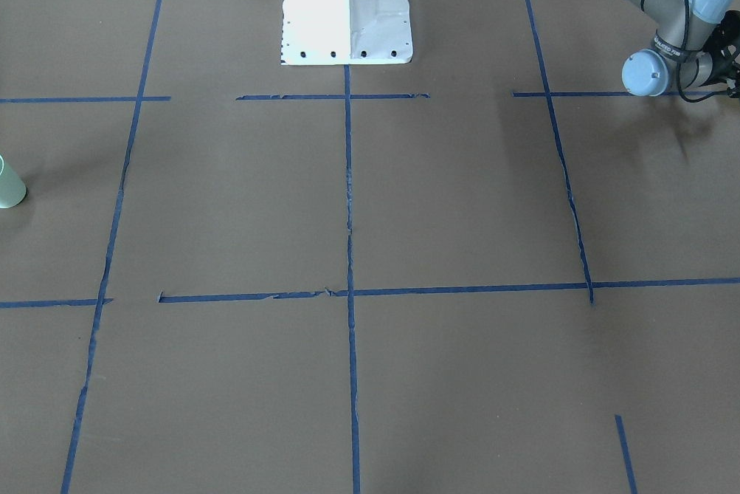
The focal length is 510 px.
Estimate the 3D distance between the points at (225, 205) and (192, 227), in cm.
6.6
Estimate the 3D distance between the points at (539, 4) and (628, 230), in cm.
55.0
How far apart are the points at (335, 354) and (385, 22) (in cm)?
68.1
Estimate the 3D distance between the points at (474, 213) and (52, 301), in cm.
70.7
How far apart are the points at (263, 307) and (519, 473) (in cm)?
45.6
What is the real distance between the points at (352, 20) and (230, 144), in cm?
33.4
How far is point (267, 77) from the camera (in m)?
1.01
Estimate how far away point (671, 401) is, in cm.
78.4
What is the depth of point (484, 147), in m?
0.96
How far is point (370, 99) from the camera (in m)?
1.00
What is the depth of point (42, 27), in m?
1.02
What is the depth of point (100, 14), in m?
1.05
